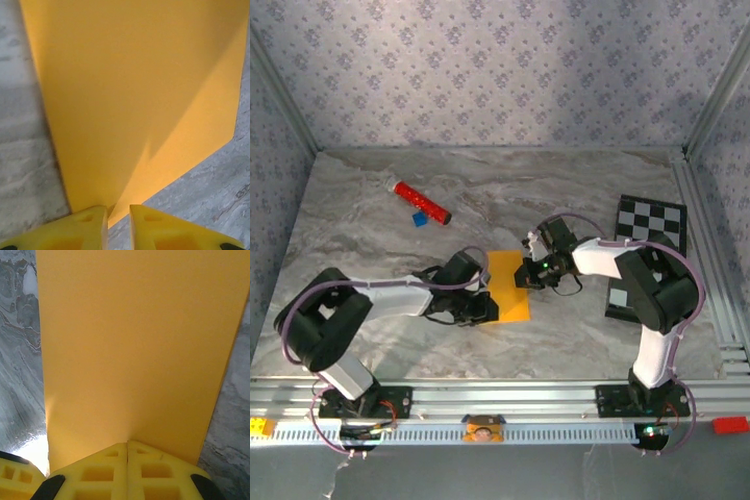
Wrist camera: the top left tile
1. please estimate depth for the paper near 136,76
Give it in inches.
3.3 inches
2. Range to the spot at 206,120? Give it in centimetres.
12.0 centimetres
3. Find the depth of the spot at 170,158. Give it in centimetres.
11.1 centimetres
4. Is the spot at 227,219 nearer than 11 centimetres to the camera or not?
no
